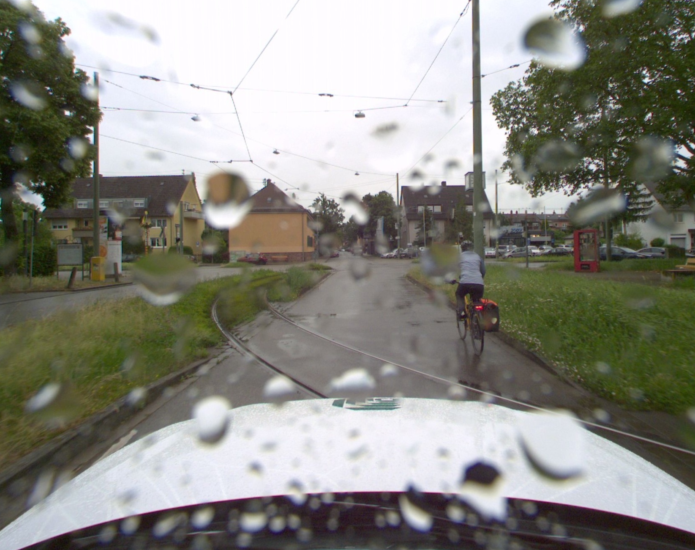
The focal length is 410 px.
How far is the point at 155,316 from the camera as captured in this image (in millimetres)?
7409

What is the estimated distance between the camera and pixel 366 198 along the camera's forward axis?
77876 mm

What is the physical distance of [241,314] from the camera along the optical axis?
955 centimetres

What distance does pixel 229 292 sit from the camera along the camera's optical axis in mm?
14367

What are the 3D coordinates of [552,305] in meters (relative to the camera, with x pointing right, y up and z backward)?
(3.63, -0.53, -7.20)

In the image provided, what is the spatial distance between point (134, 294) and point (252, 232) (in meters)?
45.0

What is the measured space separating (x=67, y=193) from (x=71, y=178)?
11.0 feet

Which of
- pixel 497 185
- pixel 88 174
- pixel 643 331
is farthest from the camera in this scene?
pixel 497 185

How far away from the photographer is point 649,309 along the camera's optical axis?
6.00m

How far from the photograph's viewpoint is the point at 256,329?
8.04 meters

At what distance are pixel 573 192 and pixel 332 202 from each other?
55.9 m

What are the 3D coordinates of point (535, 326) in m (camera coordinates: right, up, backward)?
(2.98, -0.79, -6.46)

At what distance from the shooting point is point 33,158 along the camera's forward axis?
52.6 ft

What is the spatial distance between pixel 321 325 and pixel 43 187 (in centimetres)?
1909

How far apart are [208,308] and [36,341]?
5.35 m

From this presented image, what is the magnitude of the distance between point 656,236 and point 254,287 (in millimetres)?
66439

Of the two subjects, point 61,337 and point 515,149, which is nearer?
point 61,337

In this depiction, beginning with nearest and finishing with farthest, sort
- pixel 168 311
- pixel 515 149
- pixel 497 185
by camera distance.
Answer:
pixel 168 311 → pixel 515 149 → pixel 497 185

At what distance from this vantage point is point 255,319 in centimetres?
929

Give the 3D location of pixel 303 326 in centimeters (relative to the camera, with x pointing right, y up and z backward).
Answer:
(-89, -102, -854)

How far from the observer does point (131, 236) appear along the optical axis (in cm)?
6003

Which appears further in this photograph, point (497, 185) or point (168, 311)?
point (497, 185)
